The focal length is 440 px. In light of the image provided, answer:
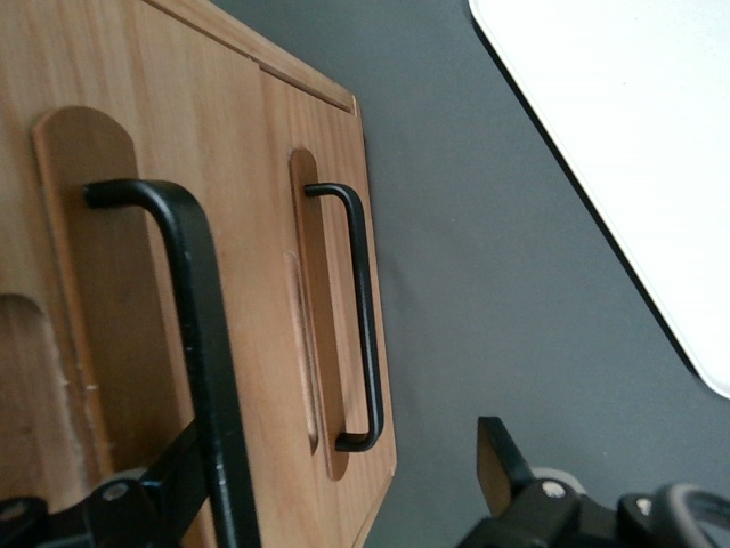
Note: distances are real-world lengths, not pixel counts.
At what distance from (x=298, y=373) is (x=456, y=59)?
0.900 ft

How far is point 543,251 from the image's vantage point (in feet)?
1.166

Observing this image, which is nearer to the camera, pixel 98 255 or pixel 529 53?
pixel 98 255

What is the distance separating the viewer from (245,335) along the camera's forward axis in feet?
0.640

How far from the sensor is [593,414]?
0.365 m

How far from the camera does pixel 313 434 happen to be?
25.4cm

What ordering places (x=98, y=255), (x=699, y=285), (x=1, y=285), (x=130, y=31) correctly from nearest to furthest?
(x=1, y=285) < (x=98, y=255) < (x=130, y=31) < (x=699, y=285)

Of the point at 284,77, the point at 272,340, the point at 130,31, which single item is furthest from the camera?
the point at 284,77

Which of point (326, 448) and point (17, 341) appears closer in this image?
point (17, 341)

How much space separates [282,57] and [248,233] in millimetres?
115

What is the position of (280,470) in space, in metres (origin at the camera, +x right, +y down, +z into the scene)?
(-0.044, 0.097, 0.216)

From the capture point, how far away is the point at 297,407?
0.780ft

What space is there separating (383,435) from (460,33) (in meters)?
0.343

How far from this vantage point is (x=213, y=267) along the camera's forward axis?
116 millimetres

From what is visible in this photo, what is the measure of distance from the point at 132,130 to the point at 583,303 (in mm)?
334

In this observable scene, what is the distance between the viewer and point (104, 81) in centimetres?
13.1

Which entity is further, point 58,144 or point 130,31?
point 130,31

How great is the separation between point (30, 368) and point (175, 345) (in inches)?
1.73

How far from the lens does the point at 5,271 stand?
0.335ft

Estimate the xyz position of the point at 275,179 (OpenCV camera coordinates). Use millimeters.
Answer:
(-50, -50, 231)

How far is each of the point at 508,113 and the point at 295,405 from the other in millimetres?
271

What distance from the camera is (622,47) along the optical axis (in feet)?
1.025

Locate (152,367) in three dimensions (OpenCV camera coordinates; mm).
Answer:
(-69, 29, 138)
